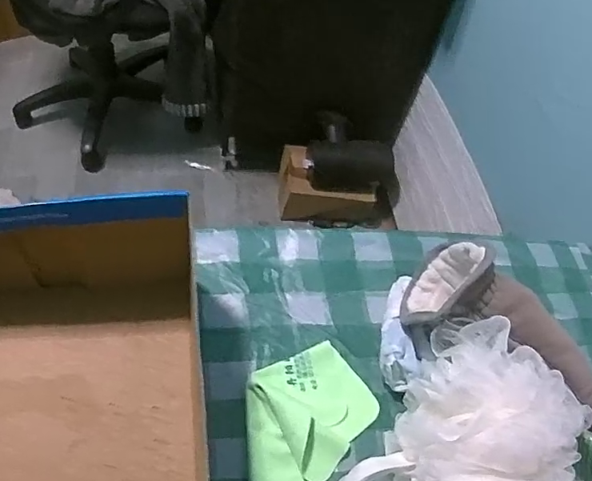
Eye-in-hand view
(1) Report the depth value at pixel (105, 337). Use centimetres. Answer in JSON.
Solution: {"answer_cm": 35.5}
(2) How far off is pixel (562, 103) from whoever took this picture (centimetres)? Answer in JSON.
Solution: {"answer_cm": 72.1}
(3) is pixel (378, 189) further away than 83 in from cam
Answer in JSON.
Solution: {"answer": false}
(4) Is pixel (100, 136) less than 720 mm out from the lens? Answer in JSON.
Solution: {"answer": false}
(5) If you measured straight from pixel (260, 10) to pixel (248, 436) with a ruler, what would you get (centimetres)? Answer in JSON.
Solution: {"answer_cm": 89.8}
